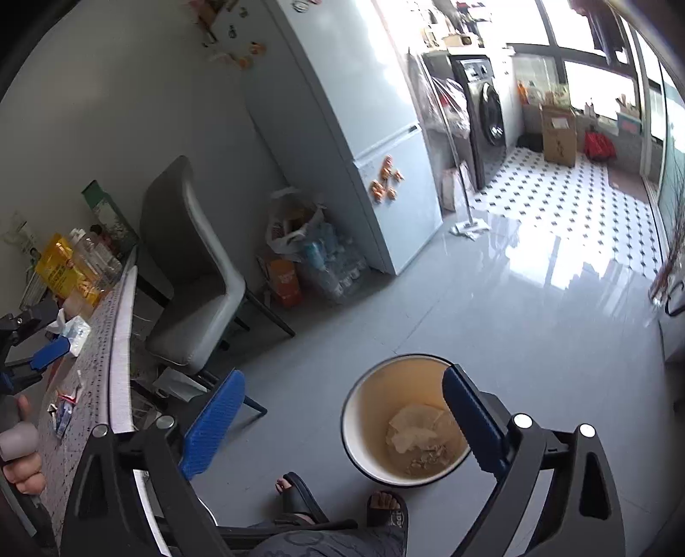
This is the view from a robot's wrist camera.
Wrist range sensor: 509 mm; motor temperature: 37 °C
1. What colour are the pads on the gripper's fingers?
The gripper's pads are blue.
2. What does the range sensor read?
509 mm
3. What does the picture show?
A wide-angle view of a room with a tall fridge, a chair, a cluttered table and a bin on a shiny tiled floor, with a washing machine in a bright area beyond.
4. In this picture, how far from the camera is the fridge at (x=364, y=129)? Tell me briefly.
The fridge at (x=364, y=129) sits 782 millimetres from the camera.
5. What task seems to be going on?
Someone seems to be using hand-held grippers over a bin, perhaps to throw away rubbish from the table.
